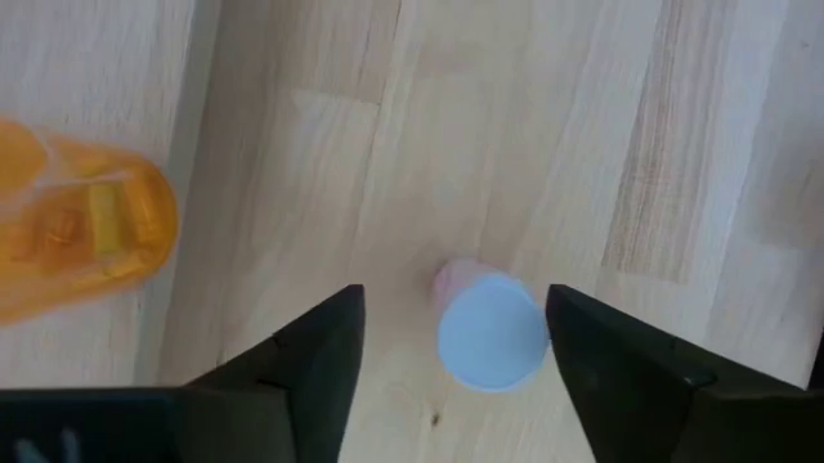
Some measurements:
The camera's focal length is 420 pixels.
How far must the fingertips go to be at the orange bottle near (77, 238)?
Close to 8.9 cm.
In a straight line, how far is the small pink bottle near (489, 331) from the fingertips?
roughly 1.4 cm
